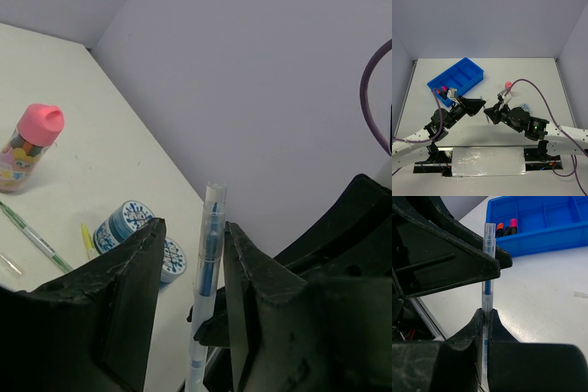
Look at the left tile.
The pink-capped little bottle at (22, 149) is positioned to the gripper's left.
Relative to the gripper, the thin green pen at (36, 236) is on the left.
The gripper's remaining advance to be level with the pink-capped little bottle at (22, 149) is 19.3 centimetres.
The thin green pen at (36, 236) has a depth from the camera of 40.7 centimetres.
